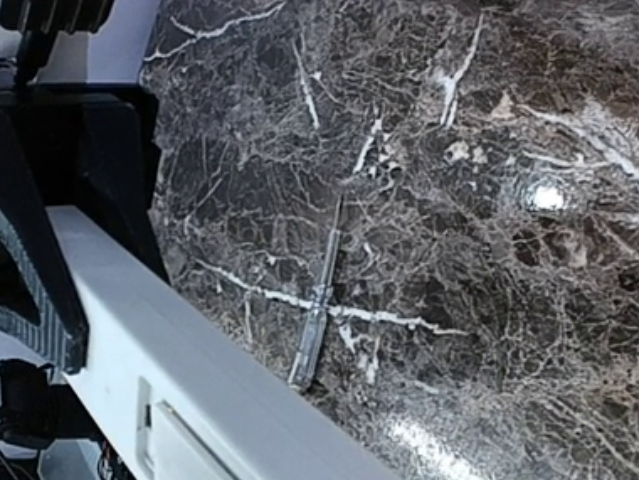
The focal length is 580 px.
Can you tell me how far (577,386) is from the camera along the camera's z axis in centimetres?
24.3

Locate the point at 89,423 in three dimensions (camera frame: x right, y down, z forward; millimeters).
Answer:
(-249, 200, 572)

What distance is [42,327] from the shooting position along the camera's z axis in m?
0.126

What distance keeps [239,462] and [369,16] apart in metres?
0.357

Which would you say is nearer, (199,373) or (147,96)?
(199,373)

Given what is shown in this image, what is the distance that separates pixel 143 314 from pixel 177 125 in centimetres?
48.5

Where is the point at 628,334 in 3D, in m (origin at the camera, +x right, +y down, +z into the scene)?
(0.138, 0.038, 0.230)

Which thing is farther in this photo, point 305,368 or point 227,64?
point 227,64

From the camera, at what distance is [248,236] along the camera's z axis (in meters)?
0.450

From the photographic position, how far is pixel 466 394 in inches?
11.27

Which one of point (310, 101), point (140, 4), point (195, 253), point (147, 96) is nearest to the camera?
point (147, 96)

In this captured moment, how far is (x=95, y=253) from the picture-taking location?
0.138 meters

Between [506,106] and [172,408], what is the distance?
0.254 metres

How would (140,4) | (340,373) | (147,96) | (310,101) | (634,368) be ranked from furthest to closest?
(140,4) → (310,101) → (340,373) → (634,368) → (147,96)

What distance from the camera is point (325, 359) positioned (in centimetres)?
36.7

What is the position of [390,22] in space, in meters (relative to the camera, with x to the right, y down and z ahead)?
(0.050, -0.143, 0.365)

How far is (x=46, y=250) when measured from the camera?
4.99 inches

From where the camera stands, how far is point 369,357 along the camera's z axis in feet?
1.113

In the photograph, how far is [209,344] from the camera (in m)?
0.108

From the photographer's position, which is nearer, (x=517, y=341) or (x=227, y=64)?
(x=517, y=341)

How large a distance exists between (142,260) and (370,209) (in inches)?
8.91

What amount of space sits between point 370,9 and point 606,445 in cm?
30.5

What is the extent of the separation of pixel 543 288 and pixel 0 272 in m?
0.233
